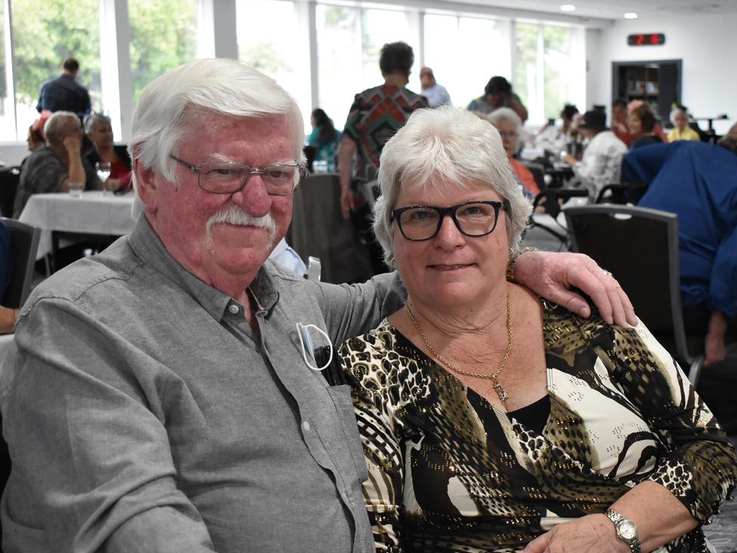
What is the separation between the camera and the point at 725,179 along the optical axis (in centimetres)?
348

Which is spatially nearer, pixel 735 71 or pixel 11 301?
pixel 11 301

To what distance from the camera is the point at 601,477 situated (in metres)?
1.51

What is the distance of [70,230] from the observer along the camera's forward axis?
5595 mm

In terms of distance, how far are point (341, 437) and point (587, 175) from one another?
6.22m

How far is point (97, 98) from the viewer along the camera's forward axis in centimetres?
1312

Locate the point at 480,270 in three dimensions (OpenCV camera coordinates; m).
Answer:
(0.20, -0.01, 1.58)

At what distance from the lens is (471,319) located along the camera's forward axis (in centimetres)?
162

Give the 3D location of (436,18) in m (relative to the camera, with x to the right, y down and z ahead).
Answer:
(1.37, -5.18, 17.96)

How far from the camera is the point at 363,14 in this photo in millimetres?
16449

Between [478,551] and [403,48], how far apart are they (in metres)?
4.30

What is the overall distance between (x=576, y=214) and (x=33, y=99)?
10.8 metres

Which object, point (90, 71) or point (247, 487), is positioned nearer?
point (247, 487)

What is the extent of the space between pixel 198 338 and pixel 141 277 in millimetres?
118

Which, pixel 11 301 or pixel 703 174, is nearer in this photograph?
pixel 11 301

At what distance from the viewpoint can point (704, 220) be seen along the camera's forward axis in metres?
3.52

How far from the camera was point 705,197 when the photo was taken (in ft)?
11.6

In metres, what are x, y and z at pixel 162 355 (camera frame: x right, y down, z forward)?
(-0.27, 0.10, 1.18)

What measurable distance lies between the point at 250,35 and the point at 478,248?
13.9 metres

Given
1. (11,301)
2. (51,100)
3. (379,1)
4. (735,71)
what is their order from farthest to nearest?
(735,71) > (379,1) > (51,100) > (11,301)

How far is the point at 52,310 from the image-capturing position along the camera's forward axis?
1122mm

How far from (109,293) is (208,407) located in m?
0.20

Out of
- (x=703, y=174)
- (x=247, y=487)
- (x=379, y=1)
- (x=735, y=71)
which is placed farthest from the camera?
(x=735, y=71)
